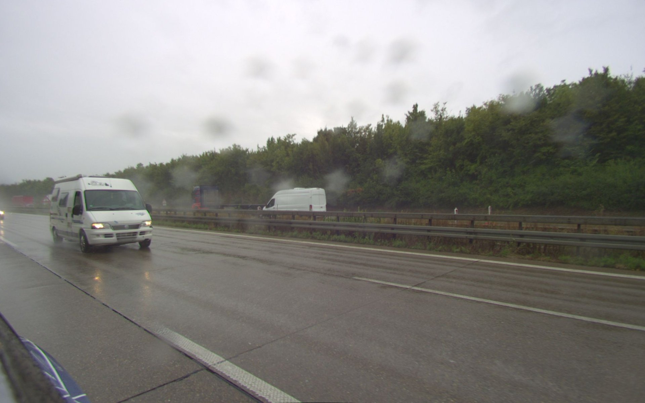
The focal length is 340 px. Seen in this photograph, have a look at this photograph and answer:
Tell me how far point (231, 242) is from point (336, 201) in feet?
44.3

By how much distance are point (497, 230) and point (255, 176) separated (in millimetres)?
54914

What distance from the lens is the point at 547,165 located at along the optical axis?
107 feet

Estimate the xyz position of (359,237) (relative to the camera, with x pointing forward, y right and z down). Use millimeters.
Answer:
(12970, 1629, 1389)

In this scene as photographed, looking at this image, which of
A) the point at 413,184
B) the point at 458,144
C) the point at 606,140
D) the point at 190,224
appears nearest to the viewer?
the point at 190,224

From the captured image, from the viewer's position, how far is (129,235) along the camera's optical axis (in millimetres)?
12513

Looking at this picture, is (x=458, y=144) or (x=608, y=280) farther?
(x=458, y=144)

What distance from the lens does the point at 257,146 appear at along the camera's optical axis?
2629 inches

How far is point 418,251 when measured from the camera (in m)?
10.7

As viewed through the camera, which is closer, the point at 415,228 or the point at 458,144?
the point at 415,228

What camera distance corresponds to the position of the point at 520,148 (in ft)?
108

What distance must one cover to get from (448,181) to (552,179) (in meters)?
8.96

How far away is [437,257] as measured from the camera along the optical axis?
9.46m

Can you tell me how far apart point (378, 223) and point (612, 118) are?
33.3 m

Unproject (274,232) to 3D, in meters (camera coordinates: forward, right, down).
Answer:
(16.39, -2.09, 1.51)

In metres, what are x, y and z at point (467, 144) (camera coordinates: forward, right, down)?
(34.72, 15.56, -5.65)

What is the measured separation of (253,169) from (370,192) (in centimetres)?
2785

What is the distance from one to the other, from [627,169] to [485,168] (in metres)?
10.8

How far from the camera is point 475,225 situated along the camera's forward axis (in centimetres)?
1056

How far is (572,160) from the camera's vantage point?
3086cm

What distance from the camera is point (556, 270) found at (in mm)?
7543

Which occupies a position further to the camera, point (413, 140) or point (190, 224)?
point (413, 140)

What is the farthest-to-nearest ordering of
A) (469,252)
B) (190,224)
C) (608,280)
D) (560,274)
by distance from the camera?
1. (190,224)
2. (469,252)
3. (560,274)
4. (608,280)
